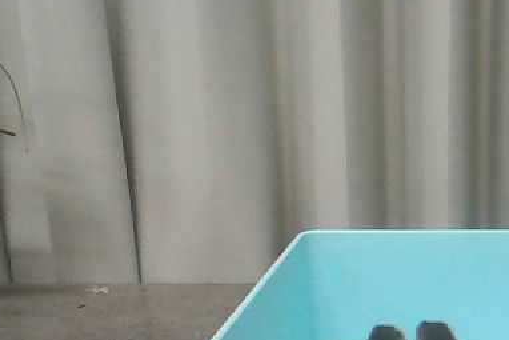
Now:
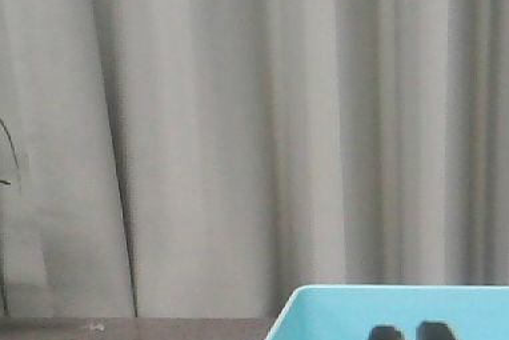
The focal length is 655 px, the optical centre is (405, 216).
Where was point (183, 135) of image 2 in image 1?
[188, 97]
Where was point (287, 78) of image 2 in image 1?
[291, 40]
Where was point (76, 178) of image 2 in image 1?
[82, 140]
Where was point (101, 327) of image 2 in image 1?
[105, 290]
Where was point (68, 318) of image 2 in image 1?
[73, 283]
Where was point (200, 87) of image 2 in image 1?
[206, 47]
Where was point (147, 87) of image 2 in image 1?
[153, 49]
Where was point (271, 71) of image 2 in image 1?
[275, 34]
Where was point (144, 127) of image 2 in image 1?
[150, 89]
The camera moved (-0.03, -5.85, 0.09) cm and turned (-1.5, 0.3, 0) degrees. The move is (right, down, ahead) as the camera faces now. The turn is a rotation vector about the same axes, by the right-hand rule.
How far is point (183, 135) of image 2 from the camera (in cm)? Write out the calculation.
Match in image 1: (188, 97)
Lens distortion: small
Without the rotation = (188, 97) rotated by (1.5, -0.3, 0) degrees = (183, 79)
Parallax in y = 79 − 135 = -56 px
Pixels from centre = 79 − 216 = -137 px
Depth = (focal length × move down − pixels from centre × move ahead) ÷ parallax = (655 × (-5.85) − (-137) × 0.09) ÷ (-56) = (-3831.75 − (-12.33)) ÷ (-56) = -3819.42 ÷ (-56) = 68.2 cm
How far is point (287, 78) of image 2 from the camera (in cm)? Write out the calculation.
Match in image 1: (291, 40)
Lens distortion: small
Without the rotation = (291, 40) rotated by (1.5, -0.3, 0) degrees = (287, 21)
Parallax in y = 21 − 78 = -57 px
Pixels from centre = 21 − 216 = -195 px
Depth = (focal length × move down − pixels from centre × move ahead) ÷ parallax = (655 × (-5.85) − (-195) × 0.09) ÷ (-57) = (-3831.75 − (-17.55)) ÷ (-57) = -3814.2 ÷ (-57) = 66.9 cm
